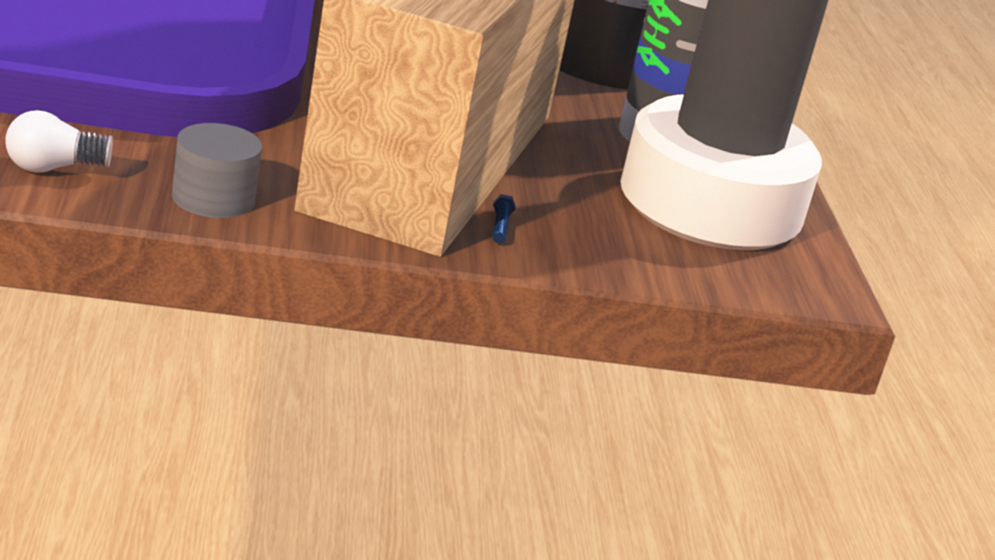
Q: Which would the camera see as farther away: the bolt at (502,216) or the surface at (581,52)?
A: It would be the surface at (581,52).
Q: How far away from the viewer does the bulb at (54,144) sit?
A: 23.2 in, roughly.
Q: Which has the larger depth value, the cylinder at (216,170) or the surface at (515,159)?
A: Farther: the surface at (515,159)
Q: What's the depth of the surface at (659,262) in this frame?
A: Roughly 24.7 in.
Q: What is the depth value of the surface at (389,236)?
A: It's roughly 23.7 in from the lens.
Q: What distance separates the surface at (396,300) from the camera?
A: Roughly 23.4 in from the viewpoint.
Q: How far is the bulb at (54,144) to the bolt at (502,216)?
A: About 6.5 in apart.
